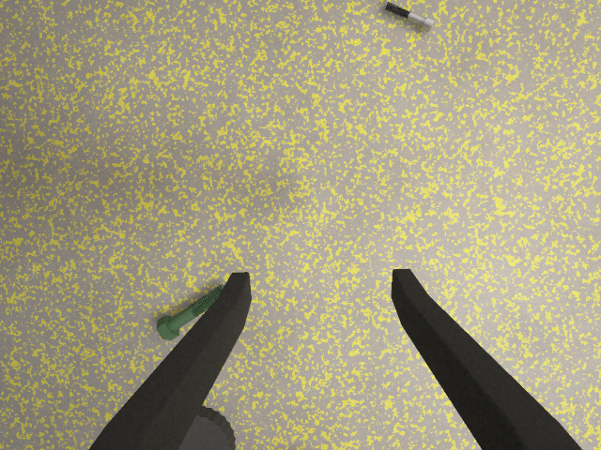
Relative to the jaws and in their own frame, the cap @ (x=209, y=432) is 7.5 cm to the left, 14.8 cm down and 4.6 cm forward.
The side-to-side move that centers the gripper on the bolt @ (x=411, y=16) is 6.3 cm to the right.
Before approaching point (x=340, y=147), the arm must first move 1.6 cm to the right and 4.2 cm up.
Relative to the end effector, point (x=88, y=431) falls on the left.
